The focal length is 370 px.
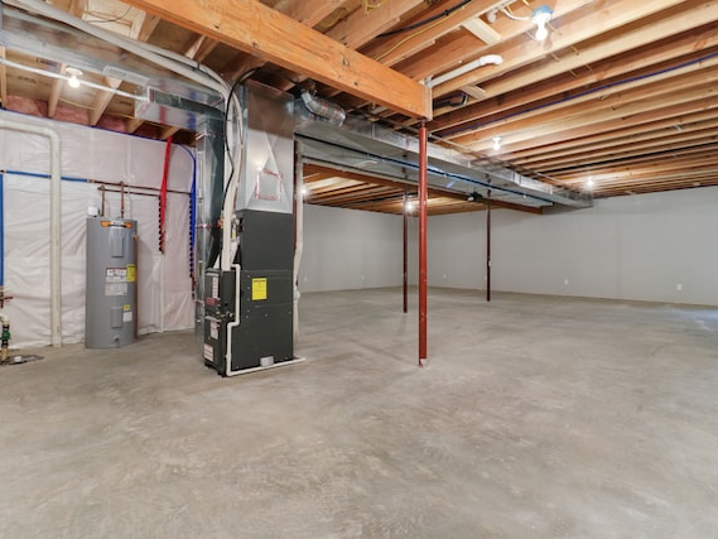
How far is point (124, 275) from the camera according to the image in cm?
406

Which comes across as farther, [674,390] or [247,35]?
[674,390]

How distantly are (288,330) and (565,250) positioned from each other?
906cm

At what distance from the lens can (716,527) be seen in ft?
4.73

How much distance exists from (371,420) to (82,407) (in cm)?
192

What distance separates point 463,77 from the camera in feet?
10.9

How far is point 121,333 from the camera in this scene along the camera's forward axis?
4043 millimetres

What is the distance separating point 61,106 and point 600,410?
602 cm

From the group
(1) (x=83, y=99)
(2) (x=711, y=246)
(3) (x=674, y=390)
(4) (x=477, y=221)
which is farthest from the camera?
(4) (x=477, y=221)

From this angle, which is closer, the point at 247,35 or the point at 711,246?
the point at 247,35

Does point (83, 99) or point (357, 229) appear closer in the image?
point (83, 99)

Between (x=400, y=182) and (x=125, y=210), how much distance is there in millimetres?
4214

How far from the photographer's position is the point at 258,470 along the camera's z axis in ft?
5.73

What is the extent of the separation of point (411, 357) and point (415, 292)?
742 cm

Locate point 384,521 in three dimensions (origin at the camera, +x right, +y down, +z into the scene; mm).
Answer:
(95, 966, 1425)

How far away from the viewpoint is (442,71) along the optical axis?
3325 mm

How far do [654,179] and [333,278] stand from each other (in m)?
7.75

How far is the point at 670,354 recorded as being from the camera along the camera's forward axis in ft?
13.0

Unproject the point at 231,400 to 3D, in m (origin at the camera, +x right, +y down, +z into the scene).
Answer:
(-0.89, 0.92, 2.59)

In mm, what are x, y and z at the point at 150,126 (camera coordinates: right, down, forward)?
(-2735, -1869, 4823)

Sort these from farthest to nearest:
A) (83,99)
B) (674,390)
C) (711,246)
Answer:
(711,246)
(83,99)
(674,390)

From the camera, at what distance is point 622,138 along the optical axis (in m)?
4.96

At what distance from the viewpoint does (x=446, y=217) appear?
41.5 feet
